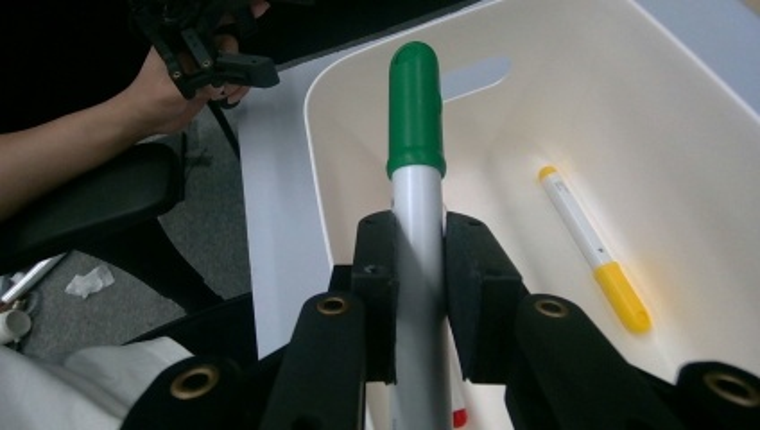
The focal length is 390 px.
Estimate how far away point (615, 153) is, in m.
0.253
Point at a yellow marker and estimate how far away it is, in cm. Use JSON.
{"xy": [585, 244], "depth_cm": 27.5}
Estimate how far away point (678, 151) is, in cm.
20.1
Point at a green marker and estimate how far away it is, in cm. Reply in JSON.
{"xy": [413, 108], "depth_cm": 12.4}
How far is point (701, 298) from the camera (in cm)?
21.7
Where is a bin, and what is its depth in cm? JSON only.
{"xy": [708, 151], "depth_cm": 18.1}
